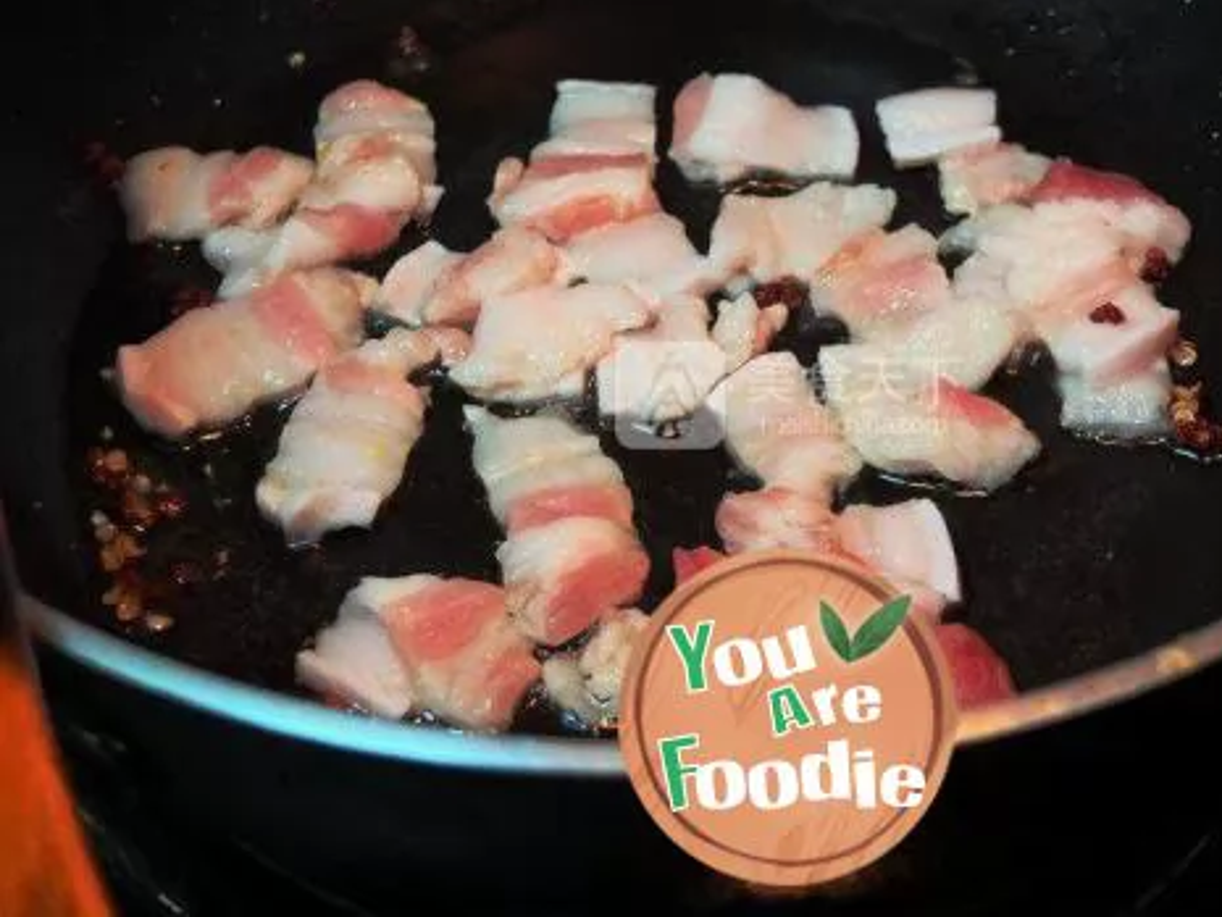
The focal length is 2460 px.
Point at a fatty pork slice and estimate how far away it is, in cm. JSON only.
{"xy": [240, 350], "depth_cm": 42.7}
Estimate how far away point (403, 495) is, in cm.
42.0
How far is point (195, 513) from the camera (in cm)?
41.5
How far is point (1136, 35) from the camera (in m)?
0.483
